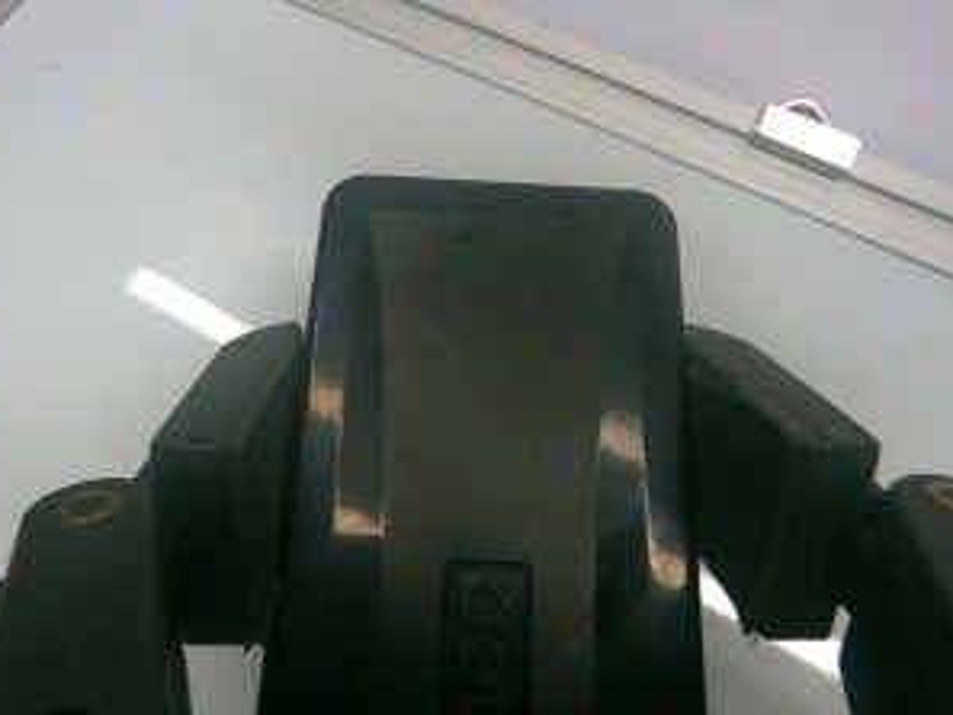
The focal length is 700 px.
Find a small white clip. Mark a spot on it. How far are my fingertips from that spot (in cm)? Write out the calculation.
Where the fingertips would meet: pixel (487, 424), depth ≈ 11.2 cm
Small white clip: pixel (794, 133), depth ≈ 12.8 cm
Forward = object depth - fingertip depth = 12.8 - 11.2 = 1.6 cm
Right of the fingertips ≈ 5.8 cm
Down from the fingertips ≈ -5.3 cm
Total distance = √(forward² + right² + down²) = √(1.6² + 5.8² + (-5.3)²) = 8.0 cm
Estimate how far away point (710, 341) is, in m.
0.092
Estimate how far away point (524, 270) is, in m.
0.091
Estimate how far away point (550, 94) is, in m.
0.135
